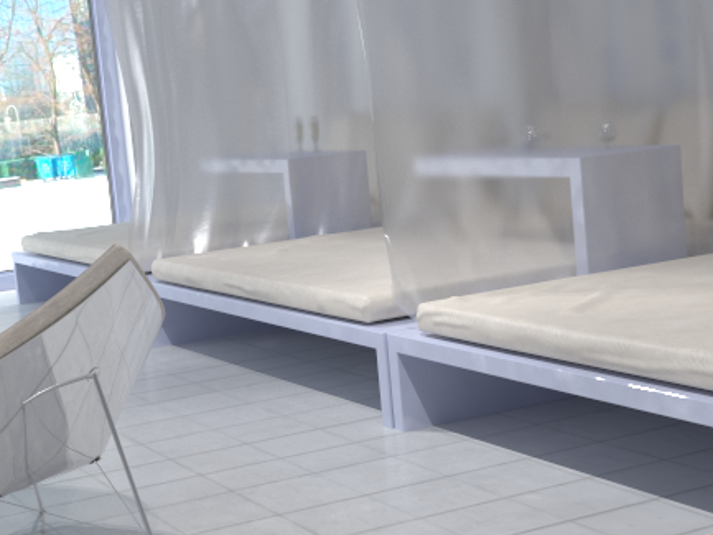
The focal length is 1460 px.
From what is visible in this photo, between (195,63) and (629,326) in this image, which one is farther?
(195,63)

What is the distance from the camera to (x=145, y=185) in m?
6.42

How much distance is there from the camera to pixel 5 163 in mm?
10671

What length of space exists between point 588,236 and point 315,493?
1439 millimetres

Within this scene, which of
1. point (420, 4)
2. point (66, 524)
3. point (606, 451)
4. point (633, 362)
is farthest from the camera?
point (420, 4)

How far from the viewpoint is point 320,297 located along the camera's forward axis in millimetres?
4821

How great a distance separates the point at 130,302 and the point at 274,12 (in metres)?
3.56

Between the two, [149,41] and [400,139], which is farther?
[149,41]

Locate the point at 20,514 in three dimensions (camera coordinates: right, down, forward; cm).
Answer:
(-90, 66, 387)

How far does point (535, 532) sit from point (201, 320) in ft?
10.9

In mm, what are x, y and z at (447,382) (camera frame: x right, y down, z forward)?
(277, 355, 4509)

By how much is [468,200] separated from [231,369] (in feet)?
5.11

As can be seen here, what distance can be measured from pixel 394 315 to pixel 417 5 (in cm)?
96

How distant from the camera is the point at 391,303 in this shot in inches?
181

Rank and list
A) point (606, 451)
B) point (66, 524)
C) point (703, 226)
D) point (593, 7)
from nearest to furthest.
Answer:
point (66, 524) → point (606, 451) → point (593, 7) → point (703, 226)

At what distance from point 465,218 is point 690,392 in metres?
1.39

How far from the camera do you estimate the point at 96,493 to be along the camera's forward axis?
4.03m

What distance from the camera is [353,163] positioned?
6.87m

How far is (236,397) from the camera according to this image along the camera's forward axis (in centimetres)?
517

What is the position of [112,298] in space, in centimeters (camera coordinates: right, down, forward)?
(-53, 7, 317)

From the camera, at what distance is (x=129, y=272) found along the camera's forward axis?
10.4ft

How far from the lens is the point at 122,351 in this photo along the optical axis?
3328 millimetres

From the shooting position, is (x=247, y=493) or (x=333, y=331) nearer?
(x=247, y=493)
